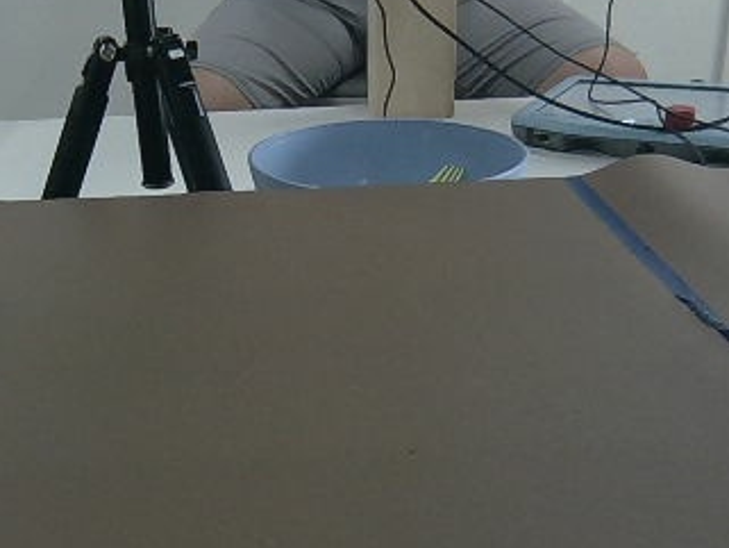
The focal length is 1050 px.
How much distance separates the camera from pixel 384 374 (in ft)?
1.416

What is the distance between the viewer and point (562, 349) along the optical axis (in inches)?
17.76

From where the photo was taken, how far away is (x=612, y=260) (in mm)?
546

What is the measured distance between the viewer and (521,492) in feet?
1.156

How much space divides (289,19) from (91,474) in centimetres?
123.4

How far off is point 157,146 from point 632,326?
1.226 ft

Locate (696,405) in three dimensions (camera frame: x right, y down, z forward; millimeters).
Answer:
(124, 50, 408)

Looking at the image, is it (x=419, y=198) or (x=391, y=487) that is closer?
(x=391, y=487)

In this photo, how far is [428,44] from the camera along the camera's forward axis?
4.005 ft

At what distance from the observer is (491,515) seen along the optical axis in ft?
1.119

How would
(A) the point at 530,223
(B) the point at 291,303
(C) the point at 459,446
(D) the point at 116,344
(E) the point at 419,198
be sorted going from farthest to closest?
(E) the point at 419,198
(A) the point at 530,223
(B) the point at 291,303
(D) the point at 116,344
(C) the point at 459,446

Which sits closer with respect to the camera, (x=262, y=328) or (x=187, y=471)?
(x=187, y=471)

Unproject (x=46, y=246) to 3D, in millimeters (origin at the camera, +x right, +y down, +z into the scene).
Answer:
(-176, -15, 574)

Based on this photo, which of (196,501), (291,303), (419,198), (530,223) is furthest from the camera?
(419,198)

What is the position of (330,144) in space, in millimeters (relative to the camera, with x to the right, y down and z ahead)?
(-27, -101, 835)

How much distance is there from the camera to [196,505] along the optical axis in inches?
13.53

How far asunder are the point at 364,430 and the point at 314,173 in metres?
0.454

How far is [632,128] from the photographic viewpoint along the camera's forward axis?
3.521 ft

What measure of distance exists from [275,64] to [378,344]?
1.064m

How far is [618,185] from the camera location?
65.1 cm

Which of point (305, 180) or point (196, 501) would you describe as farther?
point (305, 180)

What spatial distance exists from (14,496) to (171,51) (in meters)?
0.405

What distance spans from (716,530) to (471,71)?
1.235 m
